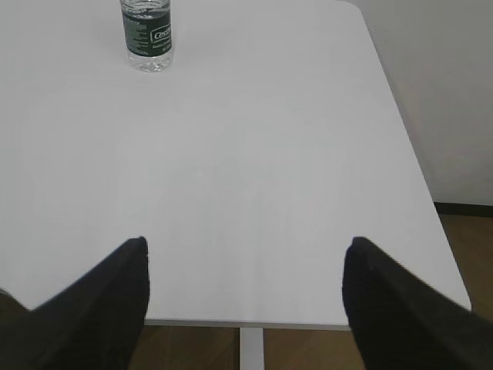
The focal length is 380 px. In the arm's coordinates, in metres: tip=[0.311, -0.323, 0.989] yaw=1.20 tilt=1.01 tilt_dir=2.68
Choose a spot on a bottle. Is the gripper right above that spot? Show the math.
Bottle: pixel (146, 17)
Spot straight below the gripper: (199, 354)
Error right in the image ≈ -0.084 m
Error up in the image ≈ 0.361 m
Image right, in the arm's axes = (cos(yaw), sin(yaw)) = (cos(1.20), sin(1.20)) = (0.362, 0.932)
Image up, in the arm's axes = (-sin(yaw), cos(yaw)) = (-0.932, 0.362)
Move = error right × image right + error up × image up = -0.084 × (0.362, 0.932) + 0.361 × (-0.932, 0.362) = (-0.367, 0.052) m
New position = tip + move = (0.311, -0.323) + (-0.367, 0.052) = (-0.056, -0.271) m
Length of the move = √((-0.367)² + 0.052²) = 0.371 m
Lined up (within 0.02 m)? 0.371 ≥ 0.02, so no
